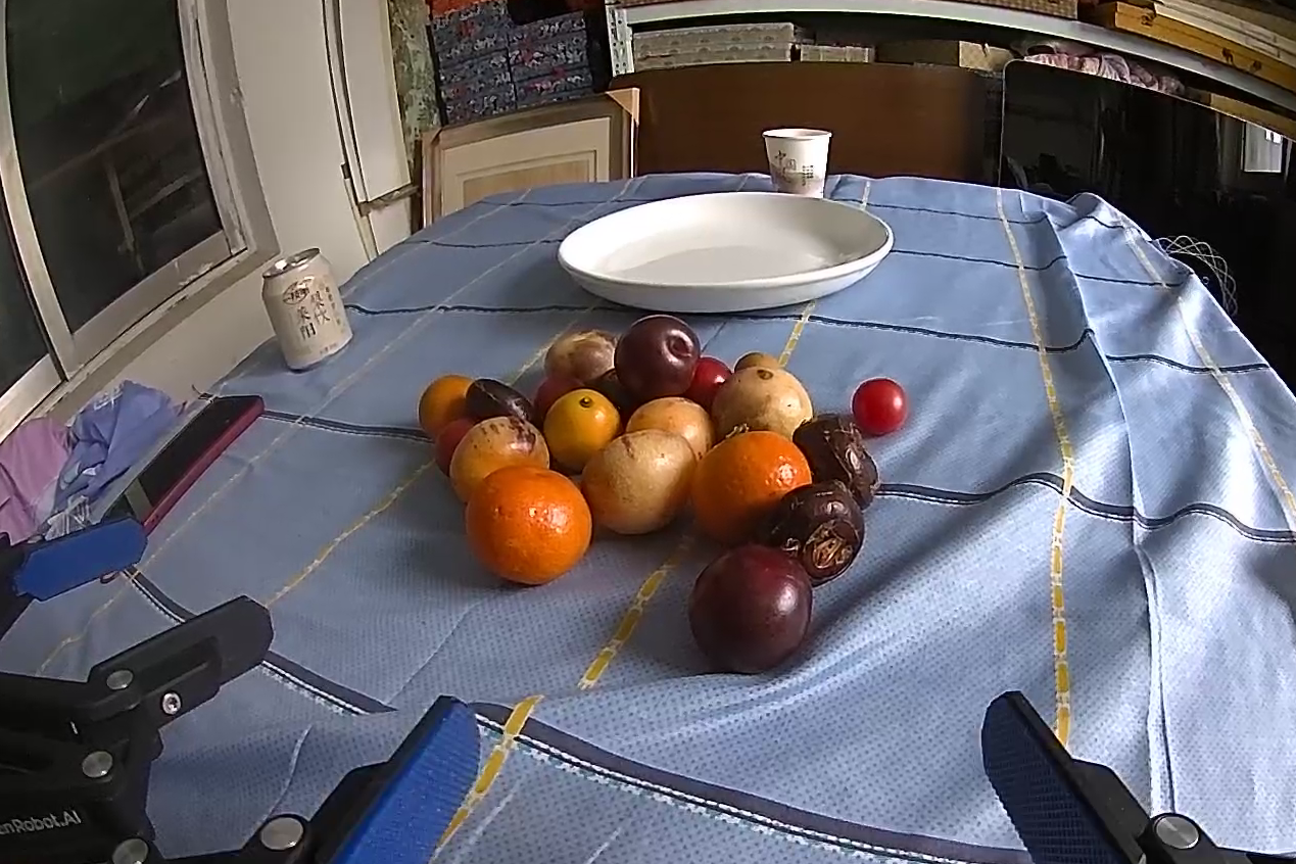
Input: To put the tomato at (879, 400) at the white oval plate at (715, 253), which way in the frame must it move? Answer with up or down.
Output: Up.
Input: Assuming the dark brown fruit at (755, 594) stays put, should the white oval plate at (715, 253) be carried down or up in the picture to reach it?
Output: Down.
Input: Looking at this image, is the dark brown fruit at (755, 594) narrow enough for a gripper whose fingers open to 0.052 m?
Output: Yes.
Input: For horizontal centring in the photo, must the tomato at (879, 400) travel left or right?
Output: Left.
Input: If the gripper picked up the dark brown fruit at (755, 594), would it bring it closer to the camera or farther from the camera to place it at the tomato at (879, 400)?
Output: Farther.
Input: Judging by depth from the camera, is the dark brown fruit at (755, 594) farther or closer than the white oval plate at (715, 253)?
Output: Closer.
